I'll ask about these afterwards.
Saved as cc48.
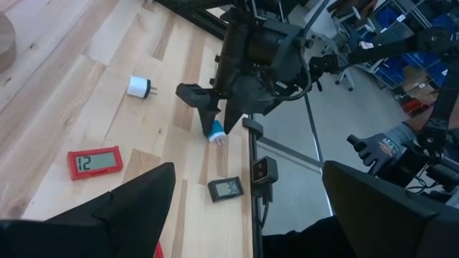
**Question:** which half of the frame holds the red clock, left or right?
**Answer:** left

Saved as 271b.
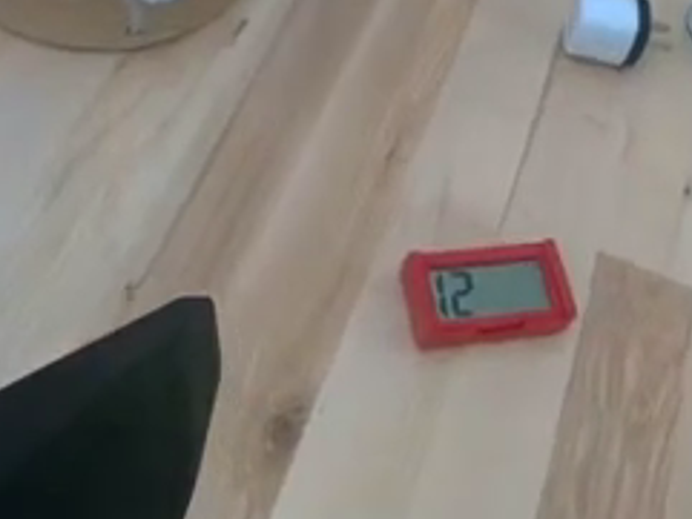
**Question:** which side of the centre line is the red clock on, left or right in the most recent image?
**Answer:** right

